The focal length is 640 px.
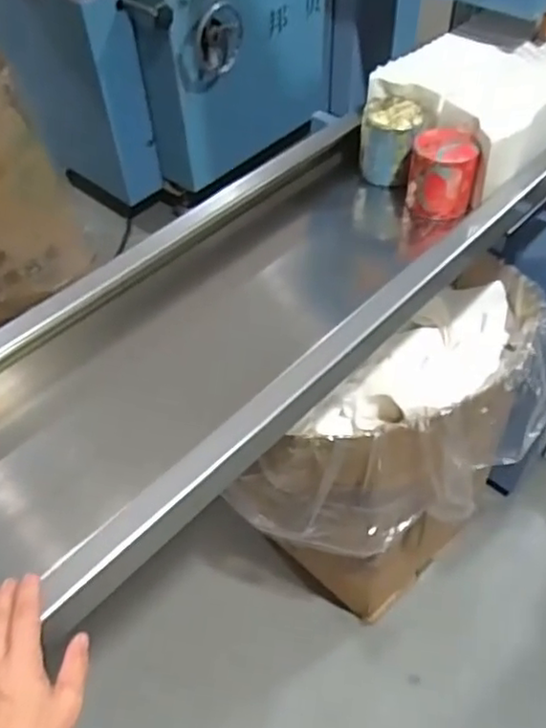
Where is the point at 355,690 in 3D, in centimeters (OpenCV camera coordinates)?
(17.4, 69.0, 132.0)

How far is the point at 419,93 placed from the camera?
905mm

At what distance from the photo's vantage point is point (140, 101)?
1.989 m

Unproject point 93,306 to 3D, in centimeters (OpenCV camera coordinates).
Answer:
(-22.3, -7.1, 79.3)

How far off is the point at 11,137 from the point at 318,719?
5.065ft

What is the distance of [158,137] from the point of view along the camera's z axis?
6.843 ft

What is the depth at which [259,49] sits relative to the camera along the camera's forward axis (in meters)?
2.038

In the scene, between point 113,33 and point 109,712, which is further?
point 113,33

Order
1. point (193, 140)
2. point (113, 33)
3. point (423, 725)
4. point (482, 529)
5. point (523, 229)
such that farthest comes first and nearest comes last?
point (193, 140), point (113, 33), point (482, 529), point (423, 725), point (523, 229)

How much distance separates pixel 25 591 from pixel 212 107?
6.015ft

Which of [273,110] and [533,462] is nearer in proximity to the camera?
[533,462]

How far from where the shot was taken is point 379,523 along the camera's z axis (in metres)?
1.038

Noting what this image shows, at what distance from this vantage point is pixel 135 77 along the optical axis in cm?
192.8

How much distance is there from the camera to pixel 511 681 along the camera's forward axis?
126.8 centimetres

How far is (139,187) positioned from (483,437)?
1.619 metres

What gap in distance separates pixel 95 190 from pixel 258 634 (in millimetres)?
1613

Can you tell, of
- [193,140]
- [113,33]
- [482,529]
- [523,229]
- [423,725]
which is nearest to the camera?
[523,229]

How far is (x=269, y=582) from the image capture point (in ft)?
4.733

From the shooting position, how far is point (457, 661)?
130.5 centimetres

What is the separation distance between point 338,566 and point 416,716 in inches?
13.65

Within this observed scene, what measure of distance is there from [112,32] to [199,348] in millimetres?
1317

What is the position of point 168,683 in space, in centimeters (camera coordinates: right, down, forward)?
(-22.3, 68.4, 134.1)

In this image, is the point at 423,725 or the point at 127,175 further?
the point at 127,175
